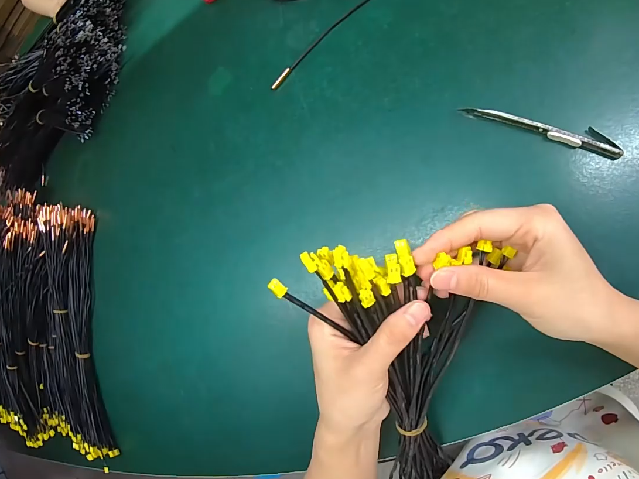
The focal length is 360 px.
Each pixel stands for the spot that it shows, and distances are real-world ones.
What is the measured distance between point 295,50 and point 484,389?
0.355m

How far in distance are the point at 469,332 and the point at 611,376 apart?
138 millimetres

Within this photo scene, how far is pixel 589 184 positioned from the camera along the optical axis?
0.217 m

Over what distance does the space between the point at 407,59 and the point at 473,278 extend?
208 mm

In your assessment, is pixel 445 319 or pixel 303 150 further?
pixel 303 150

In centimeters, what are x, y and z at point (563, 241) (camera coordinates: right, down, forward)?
(12.3, 0.0, 15.3)

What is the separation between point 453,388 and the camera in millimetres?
263

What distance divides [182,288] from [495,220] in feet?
1.065

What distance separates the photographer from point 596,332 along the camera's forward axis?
0.473ft

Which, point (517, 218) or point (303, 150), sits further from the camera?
point (303, 150)

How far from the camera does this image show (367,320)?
199 millimetres

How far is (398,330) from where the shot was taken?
191mm

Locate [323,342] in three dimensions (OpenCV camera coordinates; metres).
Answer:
(0.001, 0.063, 0.215)

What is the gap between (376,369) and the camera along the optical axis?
0.194 m

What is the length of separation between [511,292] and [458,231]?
41mm

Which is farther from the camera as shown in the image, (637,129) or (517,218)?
(637,129)

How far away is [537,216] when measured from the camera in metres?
0.159

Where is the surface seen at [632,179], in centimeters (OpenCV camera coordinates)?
(24.2, -5.0, 20.1)

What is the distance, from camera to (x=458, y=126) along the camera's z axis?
26.3 cm

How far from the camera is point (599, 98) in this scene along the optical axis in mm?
213

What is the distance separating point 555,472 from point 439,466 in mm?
109
